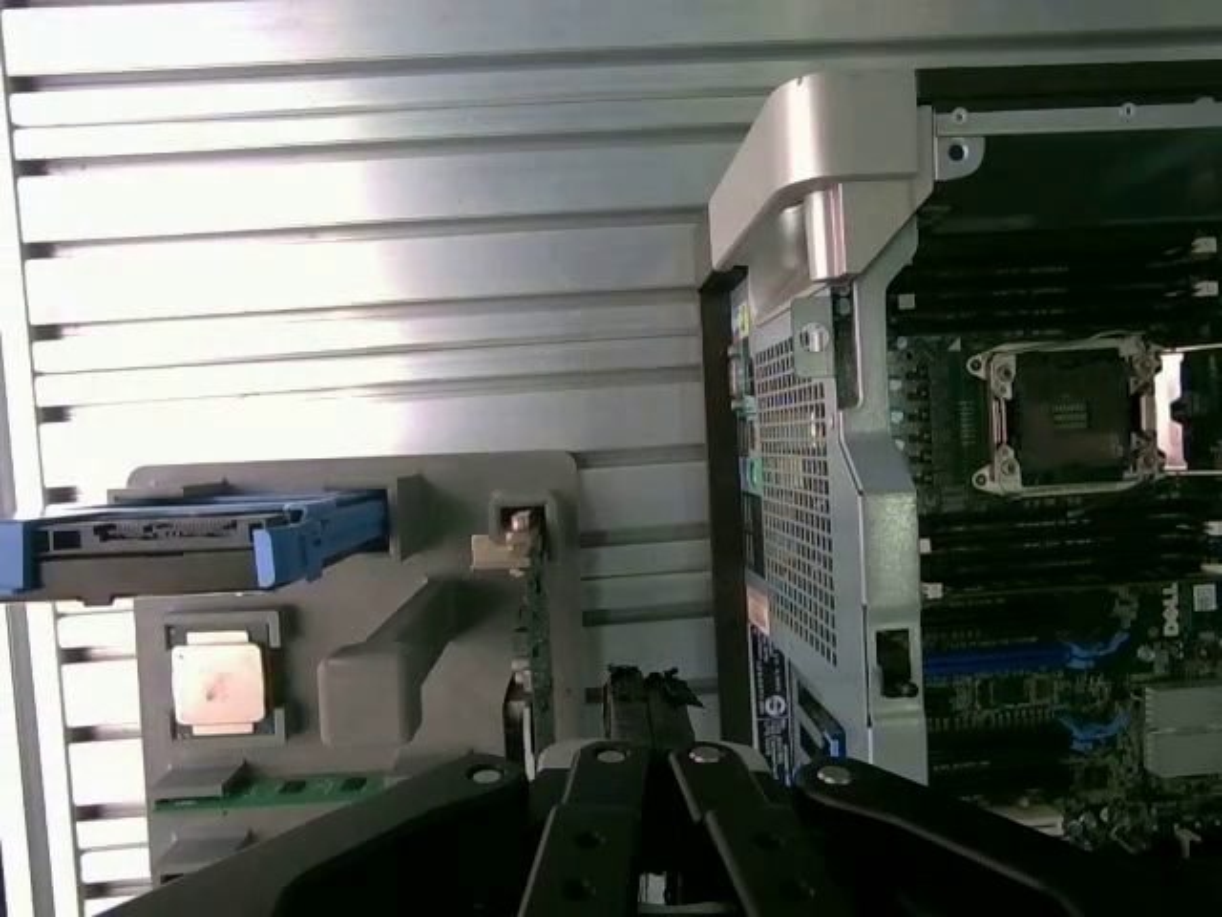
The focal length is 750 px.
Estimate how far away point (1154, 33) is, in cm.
37.2
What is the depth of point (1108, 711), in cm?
37.4
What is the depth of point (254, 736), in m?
0.36
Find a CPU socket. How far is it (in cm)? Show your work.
Position in the image: (1072, 402)
Edges: (990, 420), (1154, 412)
Size in the image = sqrt((1154 - 990)^2 + (420 - 412)^2) = 164 px
Real size: about 8.1 cm
Depth = focal length * real size / size in the image = 750 * 8.1 / 164 = 37.0 cm
